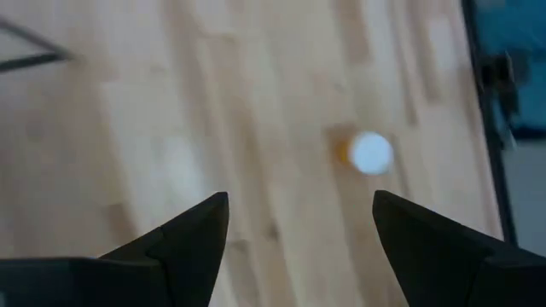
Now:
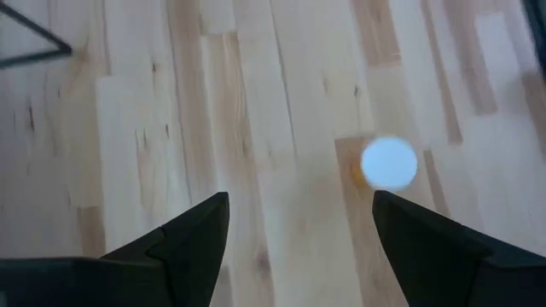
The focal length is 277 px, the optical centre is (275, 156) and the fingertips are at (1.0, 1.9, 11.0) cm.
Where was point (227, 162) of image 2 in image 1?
[235, 153]
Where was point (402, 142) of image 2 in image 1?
[380, 137]
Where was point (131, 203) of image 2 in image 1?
[154, 195]
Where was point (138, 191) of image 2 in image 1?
[159, 184]
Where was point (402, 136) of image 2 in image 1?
[376, 125]
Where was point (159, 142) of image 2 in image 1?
[171, 140]
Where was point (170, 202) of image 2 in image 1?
[189, 190]
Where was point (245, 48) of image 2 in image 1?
[242, 49]
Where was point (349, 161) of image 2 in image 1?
[335, 146]
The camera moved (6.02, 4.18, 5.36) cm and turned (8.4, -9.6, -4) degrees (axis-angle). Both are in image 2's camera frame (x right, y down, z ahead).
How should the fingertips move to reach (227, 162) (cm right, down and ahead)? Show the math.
Match in image 1: (235, 153)
Lens distortion: small
Without the rotation = (235, 153) rotated by (-8.4, 9.6, 4) degrees = (280, 193)
Disparity in x = 280 - 227 = 53 px
Pixels from centre = 280 - 275 = 5 px
Depth = (focal length * move right - pixels from centre * move ahead) / disparity = (277 * 6.02 - 5 * 5.36) / 53 = (1667.54 - 26.8) / 53 = 1640.74 / 53 = 31.0 cm
Right of the camera = (x - centre x) * depth / focal length = (227 - 275) * 31.0 / 277 = -5.4 cm
Down from the camera = (y - centre y) * depth / focal length = (162 - 156) * 31.0 / 277 = 0.7 cm
Offset = (right, down, depth) - fingertips = (-5.4, 0.7, 31.0) - (1.0, 1.9, 11.0) = (-6.4, -1.2, 20.0) cm
If I closed now, would that point be between the fingertips? no
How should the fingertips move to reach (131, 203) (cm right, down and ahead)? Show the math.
Match in image 1: (154, 195)
Lens distortion: small
Without the rotation = (154, 195) rotated by (-8.4, 9.6, 4) degrees = (200, 227)
Disparity in x = 200 - 131 = 69 px
Pixels from centre = 200 - 275 = -75 px
Depth = (focal length * move right - pixels from centre * move ahead) / disparity = (277 * 6.02 - (-75) * 5.36) / 69 = (1667.54 - (-402)) / 69 = 2069.54 / 69 = 30.0 cm
Right of the camera = (x - centre x) * depth / focal length = (131 - 275) * 30.0 / 277 = -15.6 cm
Down from the camera = (y - centre y) * depth / focal length = (203 - 156) * 30.0 / 277 = 5.1 cm
Offset = (right, down, depth) - fingertips = (-15.6, 5.1, 30.0) - (1.0, 1.9, 11.0) = (-16.6, 3.2, 19.0) cm
If I closed now, would that point be between the fingertips? no
